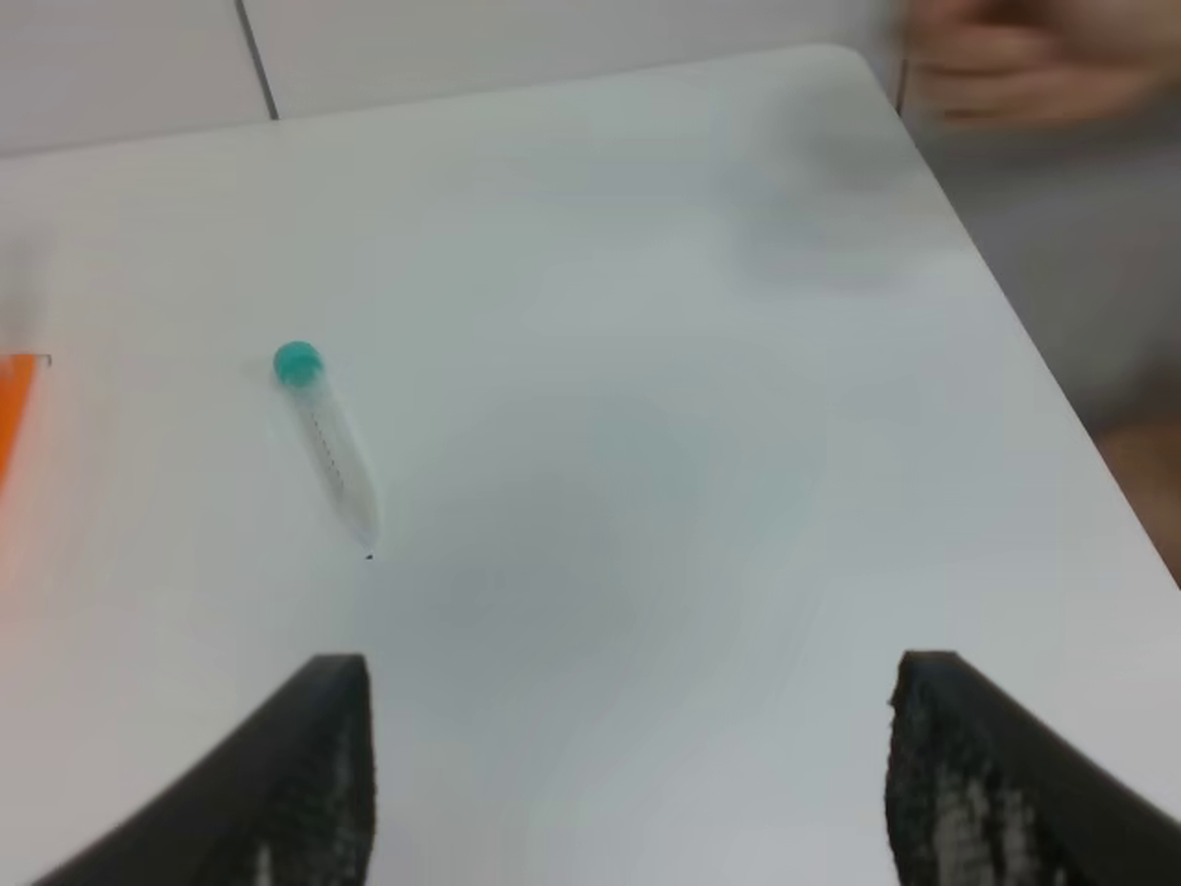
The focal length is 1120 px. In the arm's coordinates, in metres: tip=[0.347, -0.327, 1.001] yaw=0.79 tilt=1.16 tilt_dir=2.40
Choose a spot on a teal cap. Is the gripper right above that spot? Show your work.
Teal cap: at (298, 360)
Spot straight below the gripper: below the image
Gap right in the image ≈ -0.151 m
Gap up in the image ≈ 0.344 m
Image right, in the arm's axes = (cos(yaw), sin(yaw)) = (cos(0.79), sin(0.79)) = (0.704, 0.710)
Image up, in the arm's axes = (-sin(yaw), cos(yaw)) = (-0.710, 0.704)
Move = gap right × image right + gap up × image up = -0.151 × (0.704, 0.710) + 0.344 × (-0.710, 0.704) = (-0.351, 0.135) m
Goal = tip + move = (0.347, -0.327) + (-0.351, 0.135) = (-0.004, -0.192) m
Length of the move = √((-0.351)² + 0.135²) = 0.376 m
Lined up (within 0.02 m)? 0.376 ≥ 0.02, so no
